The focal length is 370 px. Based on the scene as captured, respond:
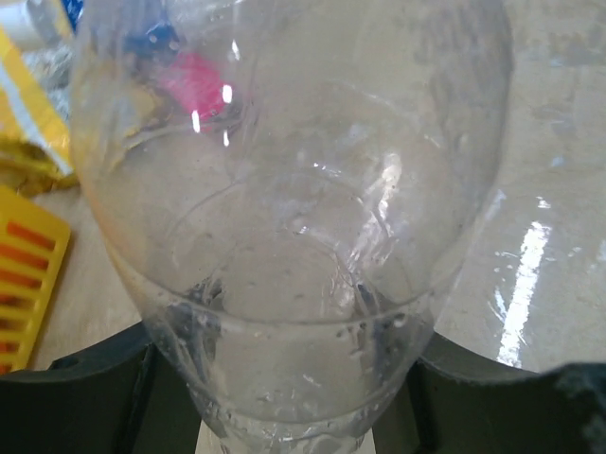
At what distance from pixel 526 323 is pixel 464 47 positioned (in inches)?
8.61

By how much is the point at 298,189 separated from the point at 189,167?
8.4cm

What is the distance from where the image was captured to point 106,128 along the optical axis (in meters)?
0.298

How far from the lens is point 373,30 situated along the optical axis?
1.004 ft

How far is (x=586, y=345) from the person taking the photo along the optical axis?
0.197m

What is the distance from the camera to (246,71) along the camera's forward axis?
29.5 cm

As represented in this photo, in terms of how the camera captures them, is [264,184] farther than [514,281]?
Yes

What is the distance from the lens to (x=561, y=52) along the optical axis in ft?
0.825

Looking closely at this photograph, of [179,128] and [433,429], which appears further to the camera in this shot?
[179,128]

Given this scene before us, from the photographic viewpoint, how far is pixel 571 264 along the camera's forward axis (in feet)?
0.690

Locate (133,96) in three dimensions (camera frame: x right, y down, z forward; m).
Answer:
(-0.143, -0.108, 0.296)

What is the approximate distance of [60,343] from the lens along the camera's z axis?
264mm

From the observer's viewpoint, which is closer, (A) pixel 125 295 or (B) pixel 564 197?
(B) pixel 564 197

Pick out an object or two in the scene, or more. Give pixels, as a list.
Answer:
- bottle (293,236)

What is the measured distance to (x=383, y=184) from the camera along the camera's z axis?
26.6 centimetres

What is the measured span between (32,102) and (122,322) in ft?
0.633

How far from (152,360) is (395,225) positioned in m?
0.200

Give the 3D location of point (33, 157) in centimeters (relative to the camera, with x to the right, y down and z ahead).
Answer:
(-20.9, -5.5, 27.6)
